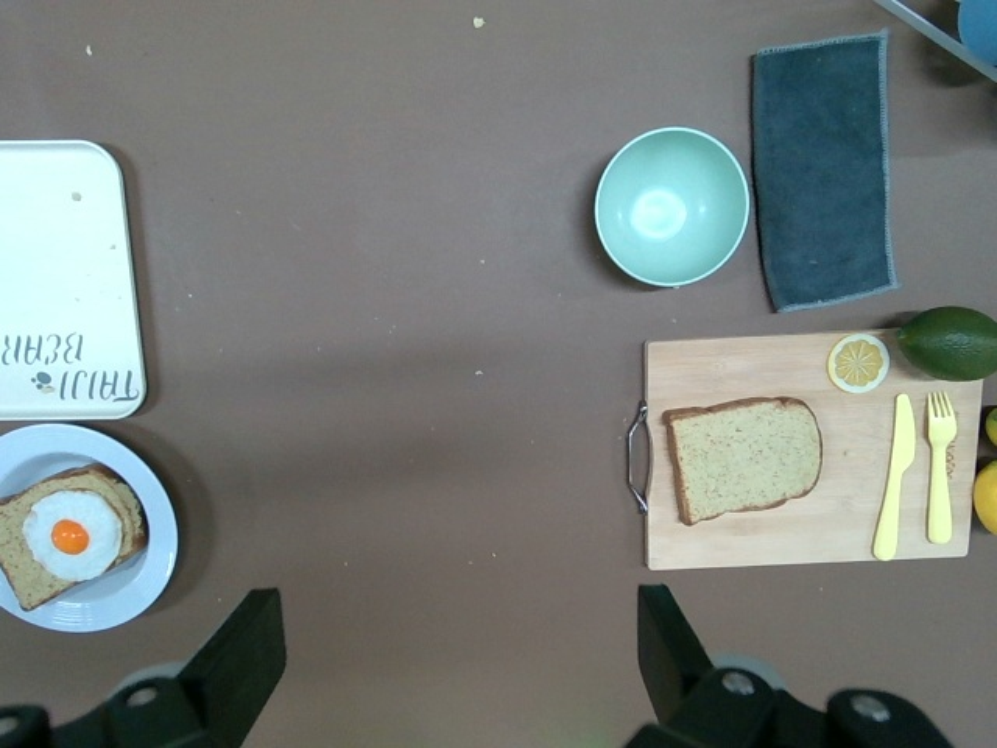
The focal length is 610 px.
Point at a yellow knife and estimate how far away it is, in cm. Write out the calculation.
Location: (905, 437)
Endpoints: (884, 560), (909, 398)
Span in the image = √((909 - 884)² + (560 - 398)²) = 164 px
Real span ≈ 16.8 cm
Distance = focal length · real span / span in the image = 610 · 16.8 / 164 = 62.5 cm
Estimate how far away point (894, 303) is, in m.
0.584
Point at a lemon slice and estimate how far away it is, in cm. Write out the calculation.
Location: (860, 357)
Endpoints: (827, 363), (888, 363)
Span in the image = 888 - 827 = 61 px
Real span ≈ 5.9 cm
Distance = focal length · real span / span in the image = 610 · 5.9 / 61 = 59.0 cm
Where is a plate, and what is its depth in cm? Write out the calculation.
Location: (70, 342)
Endpoints: (73, 141), (73, 419)
Span in the image = 419 - 141 = 278 px
Real span ≈ 26.9 cm
Distance = focal length · real span / span in the image = 610 · 26.9 / 278 = 59.0 cm
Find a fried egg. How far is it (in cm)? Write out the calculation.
Location: (70, 529)
Endpoints: (40, 500), (108, 568)
Span in the image = √((108 - 40)² + (568 - 500)²) = 96 px
Real span ≈ 9.2 cm
Distance = focal length · real span / span in the image = 610 · 9.2 / 96 = 58.5 cm
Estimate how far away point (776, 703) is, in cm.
9.9
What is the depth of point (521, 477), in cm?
61.3
